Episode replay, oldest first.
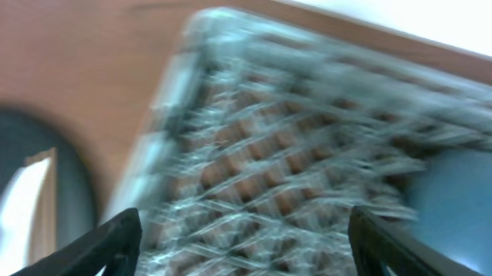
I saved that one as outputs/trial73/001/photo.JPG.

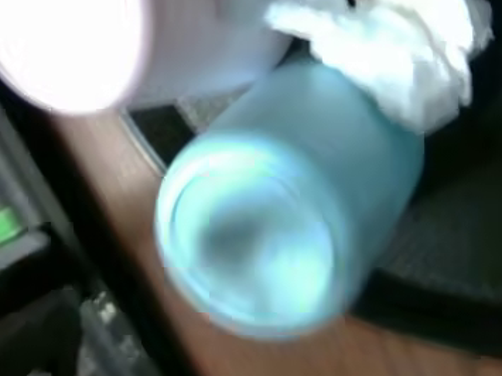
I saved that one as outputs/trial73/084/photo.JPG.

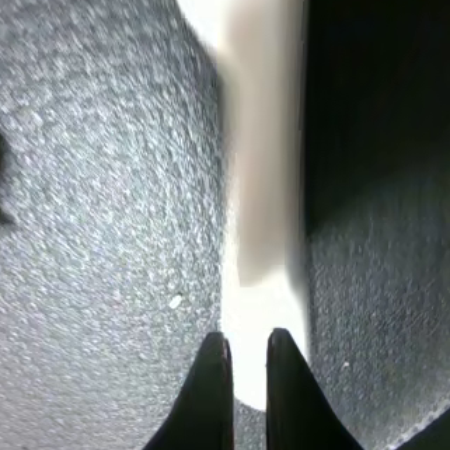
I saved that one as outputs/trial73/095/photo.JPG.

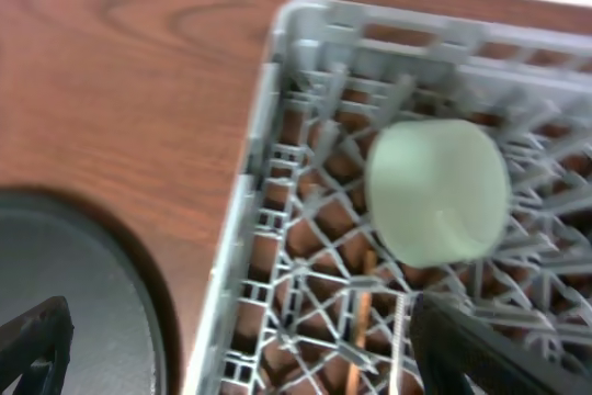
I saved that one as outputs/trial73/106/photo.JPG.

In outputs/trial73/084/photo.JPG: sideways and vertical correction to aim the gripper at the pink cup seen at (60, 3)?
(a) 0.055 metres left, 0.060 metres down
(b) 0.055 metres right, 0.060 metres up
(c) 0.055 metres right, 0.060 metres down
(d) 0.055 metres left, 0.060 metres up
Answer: d
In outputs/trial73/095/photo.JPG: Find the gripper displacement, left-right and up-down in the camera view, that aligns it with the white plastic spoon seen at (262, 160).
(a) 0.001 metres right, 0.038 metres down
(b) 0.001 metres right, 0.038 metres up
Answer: b
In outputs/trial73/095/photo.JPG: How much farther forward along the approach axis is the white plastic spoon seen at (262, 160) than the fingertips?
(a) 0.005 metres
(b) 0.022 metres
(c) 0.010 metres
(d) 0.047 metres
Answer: b
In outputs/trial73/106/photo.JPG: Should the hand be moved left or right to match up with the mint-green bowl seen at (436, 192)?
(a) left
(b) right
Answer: b
